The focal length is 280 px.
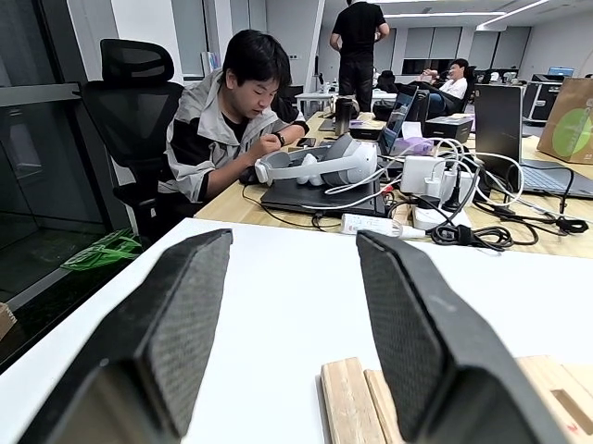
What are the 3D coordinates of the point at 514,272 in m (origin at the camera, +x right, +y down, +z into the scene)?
(0.317, 0.063, 0.406)

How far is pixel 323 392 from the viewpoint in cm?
23.6

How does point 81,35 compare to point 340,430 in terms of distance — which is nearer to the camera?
point 340,430

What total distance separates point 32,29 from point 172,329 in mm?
1816

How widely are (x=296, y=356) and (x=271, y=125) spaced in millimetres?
1057

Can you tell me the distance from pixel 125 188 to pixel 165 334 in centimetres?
122.1

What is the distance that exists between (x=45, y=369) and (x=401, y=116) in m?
1.021

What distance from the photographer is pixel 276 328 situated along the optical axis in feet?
1.033

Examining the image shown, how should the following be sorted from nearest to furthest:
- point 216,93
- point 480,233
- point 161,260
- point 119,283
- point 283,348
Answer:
1. point 161,260
2. point 283,348
3. point 119,283
4. point 480,233
5. point 216,93

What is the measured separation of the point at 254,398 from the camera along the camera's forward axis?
0.809 feet

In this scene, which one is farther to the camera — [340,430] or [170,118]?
[170,118]

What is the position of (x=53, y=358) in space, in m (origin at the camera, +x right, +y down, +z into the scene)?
(-0.240, 0.129, 0.277)

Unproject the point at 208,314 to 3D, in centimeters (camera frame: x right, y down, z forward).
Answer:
(-2.5, 2.5, 8.1)

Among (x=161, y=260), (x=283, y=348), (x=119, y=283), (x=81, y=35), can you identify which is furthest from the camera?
(x=81, y=35)

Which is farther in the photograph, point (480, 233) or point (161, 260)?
point (480, 233)

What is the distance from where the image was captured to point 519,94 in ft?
2.083

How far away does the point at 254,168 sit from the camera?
0.763 m

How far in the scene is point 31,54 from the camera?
4.018 feet

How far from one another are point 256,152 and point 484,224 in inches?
26.00

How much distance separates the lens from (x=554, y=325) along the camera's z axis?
0.318 metres

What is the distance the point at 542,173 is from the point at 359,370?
0.914 m

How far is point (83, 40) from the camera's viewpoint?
1185mm

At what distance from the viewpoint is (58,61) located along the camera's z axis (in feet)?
4.079
